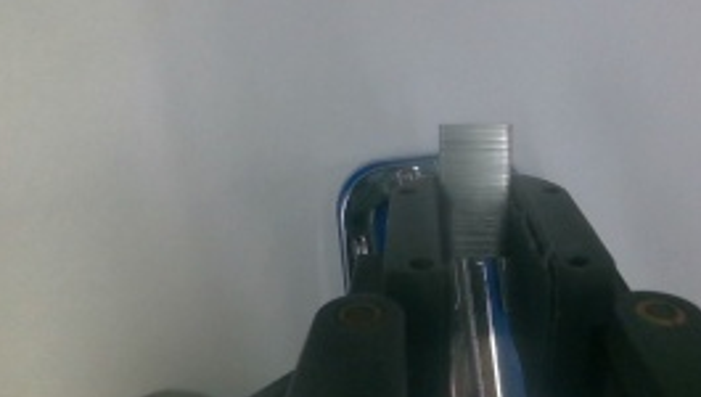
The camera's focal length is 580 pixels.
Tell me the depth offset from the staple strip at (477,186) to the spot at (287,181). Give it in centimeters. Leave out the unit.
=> 9.0
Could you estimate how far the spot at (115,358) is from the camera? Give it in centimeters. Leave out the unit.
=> 19.3
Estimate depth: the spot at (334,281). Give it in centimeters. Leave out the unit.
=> 18.4
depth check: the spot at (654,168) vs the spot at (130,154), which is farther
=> spot at (130,154)
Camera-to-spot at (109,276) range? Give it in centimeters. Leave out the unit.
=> 19.5
